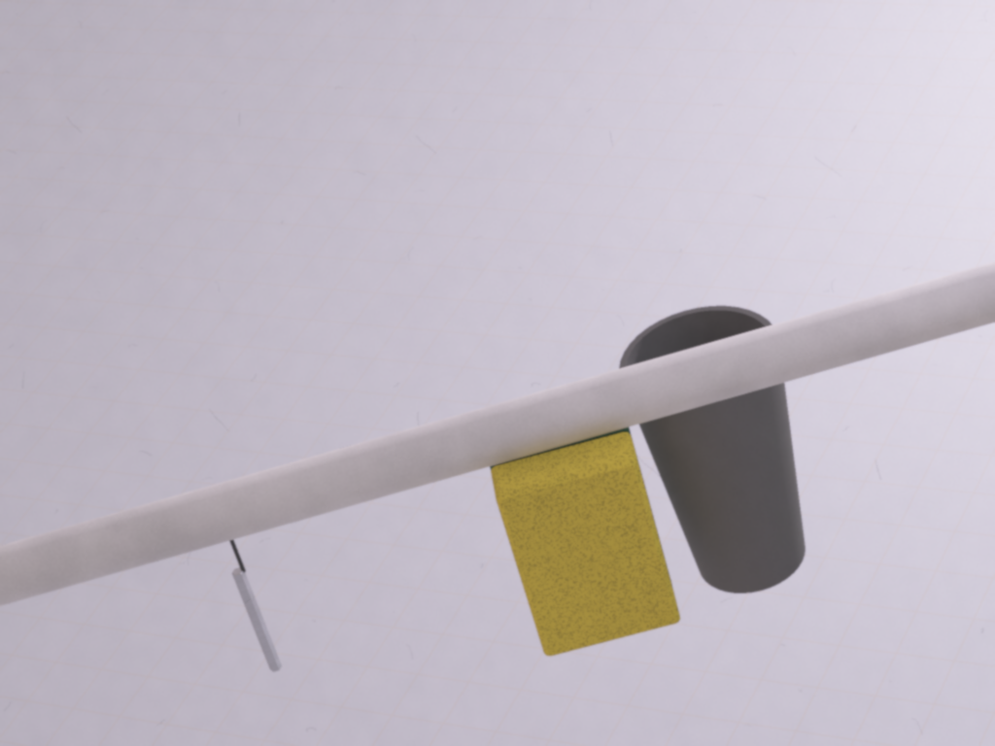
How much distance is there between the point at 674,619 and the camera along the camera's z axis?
1245 mm

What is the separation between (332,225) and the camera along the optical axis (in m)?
2.108

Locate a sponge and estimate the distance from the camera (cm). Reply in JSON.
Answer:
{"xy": [585, 542], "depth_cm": 121.6}

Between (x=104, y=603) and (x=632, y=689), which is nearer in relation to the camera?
(x=632, y=689)

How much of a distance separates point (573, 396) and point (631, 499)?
0.046 metres

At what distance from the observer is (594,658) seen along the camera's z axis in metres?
1.696

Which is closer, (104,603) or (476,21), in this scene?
(104,603)

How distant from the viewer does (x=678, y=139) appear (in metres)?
2.086

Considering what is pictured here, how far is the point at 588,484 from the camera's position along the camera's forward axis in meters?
1.200

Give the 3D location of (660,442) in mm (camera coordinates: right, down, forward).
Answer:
(65, 28, 1235)

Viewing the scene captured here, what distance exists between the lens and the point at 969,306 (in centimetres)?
119.6

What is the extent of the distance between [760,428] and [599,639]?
0.355 feet

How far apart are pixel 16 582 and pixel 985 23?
3.563 feet

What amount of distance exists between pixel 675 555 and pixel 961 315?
57.0 cm

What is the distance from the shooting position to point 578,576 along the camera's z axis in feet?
4.022

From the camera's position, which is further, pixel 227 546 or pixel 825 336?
pixel 227 546

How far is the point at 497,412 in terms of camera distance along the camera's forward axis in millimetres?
1206

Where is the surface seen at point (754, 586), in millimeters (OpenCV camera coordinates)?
(107, 89, 1279)
